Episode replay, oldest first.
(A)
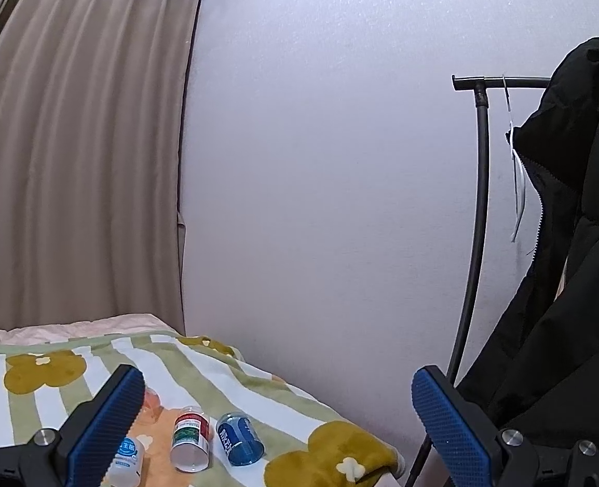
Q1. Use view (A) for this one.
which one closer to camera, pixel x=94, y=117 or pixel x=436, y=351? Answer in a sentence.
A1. Looking at pixel x=94, y=117 and pixel x=436, y=351, the camera sits closer to pixel x=436, y=351.

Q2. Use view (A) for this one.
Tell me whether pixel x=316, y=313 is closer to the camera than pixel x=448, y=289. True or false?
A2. false

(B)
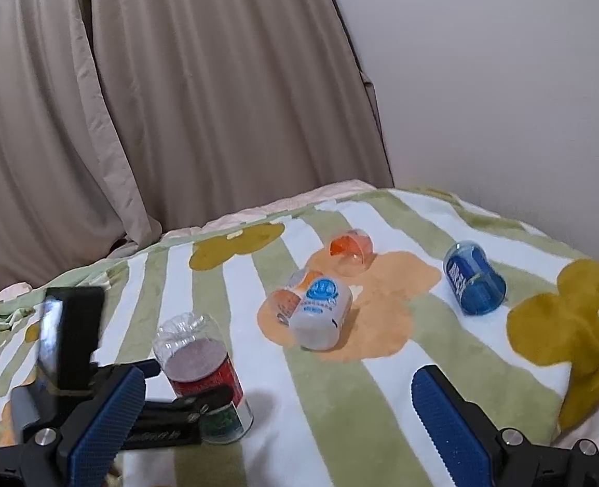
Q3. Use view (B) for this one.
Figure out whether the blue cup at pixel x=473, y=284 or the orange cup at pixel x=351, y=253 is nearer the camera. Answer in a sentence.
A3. Of the orange cup at pixel x=351, y=253 and the blue cup at pixel x=473, y=284, nearest the camera position is the blue cup.

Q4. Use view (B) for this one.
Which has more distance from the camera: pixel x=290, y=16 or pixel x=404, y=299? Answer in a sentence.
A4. Seen from the camera, of pixel x=404, y=299 and pixel x=290, y=16 the further one is pixel x=290, y=16.

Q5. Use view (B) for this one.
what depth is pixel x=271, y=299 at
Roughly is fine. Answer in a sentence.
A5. The distance from the camera to pixel x=271, y=299 is 44 cm.

